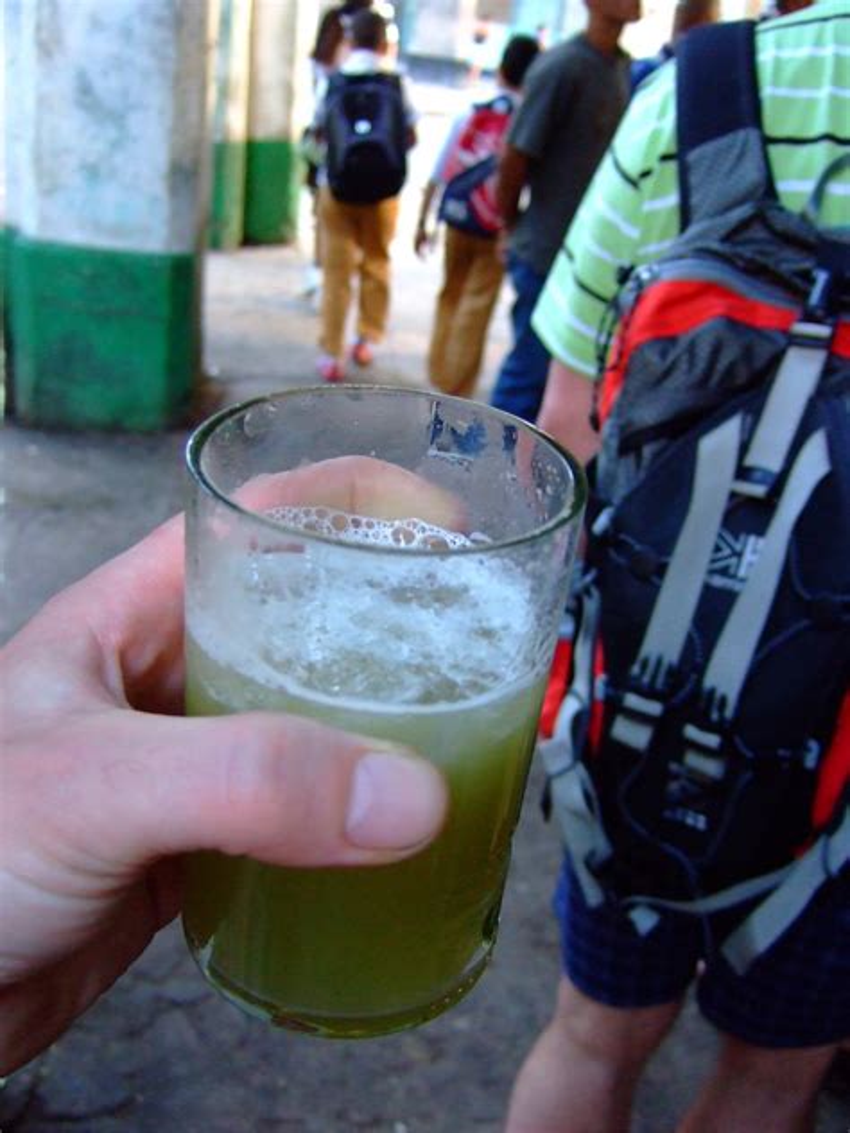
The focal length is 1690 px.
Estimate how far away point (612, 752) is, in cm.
40.9
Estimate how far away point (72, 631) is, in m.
0.31
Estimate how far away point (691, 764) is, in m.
0.40
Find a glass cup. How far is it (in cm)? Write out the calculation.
Pixel: (377, 649)
Opposite edges: (350, 1037), (393, 391)
Size in the image = √((393 - 350)² + (1037 - 391)²) = 647 px
Physical size ≈ 11.1 cm
Depth = focal length · physical size / size in the image = 1690 · 11.1 / 647 = 29.0 cm
